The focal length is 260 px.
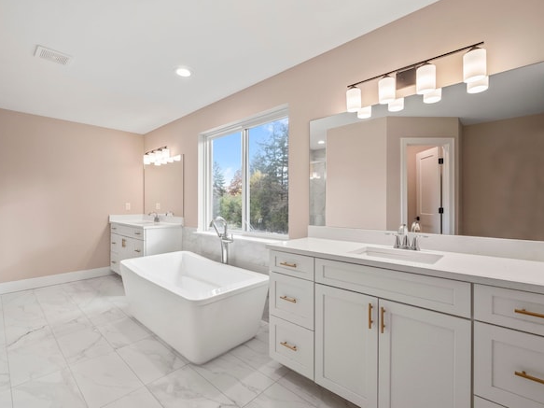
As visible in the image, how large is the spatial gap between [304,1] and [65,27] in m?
1.67

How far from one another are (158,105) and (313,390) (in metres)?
3.44

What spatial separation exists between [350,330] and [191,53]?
237cm

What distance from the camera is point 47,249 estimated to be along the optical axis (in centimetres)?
372

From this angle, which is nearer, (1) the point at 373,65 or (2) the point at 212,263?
(1) the point at 373,65

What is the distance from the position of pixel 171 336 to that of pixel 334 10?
2.61m

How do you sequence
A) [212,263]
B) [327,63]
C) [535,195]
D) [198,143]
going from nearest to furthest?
[535,195]
[327,63]
[212,263]
[198,143]

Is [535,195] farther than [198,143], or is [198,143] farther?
[198,143]

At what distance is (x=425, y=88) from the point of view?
5.27 ft

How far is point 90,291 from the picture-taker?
3485 millimetres

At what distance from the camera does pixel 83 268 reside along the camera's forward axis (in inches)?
159

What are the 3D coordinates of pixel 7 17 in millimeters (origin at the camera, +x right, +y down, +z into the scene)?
(-1767, -1247, 1774)

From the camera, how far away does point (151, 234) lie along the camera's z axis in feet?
11.4

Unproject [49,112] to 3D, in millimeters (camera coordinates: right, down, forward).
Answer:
(-3004, -1235, 3576)

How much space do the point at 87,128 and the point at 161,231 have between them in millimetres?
2103

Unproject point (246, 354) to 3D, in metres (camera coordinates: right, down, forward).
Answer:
(-0.20, 1.18, 2.06)

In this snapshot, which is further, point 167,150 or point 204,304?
point 167,150

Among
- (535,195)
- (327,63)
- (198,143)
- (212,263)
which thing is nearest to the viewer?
(535,195)

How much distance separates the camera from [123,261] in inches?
106

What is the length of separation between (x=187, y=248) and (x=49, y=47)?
8.31ft

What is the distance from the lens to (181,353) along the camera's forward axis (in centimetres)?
198

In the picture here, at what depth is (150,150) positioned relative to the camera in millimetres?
4524

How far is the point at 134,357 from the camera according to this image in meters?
2.02
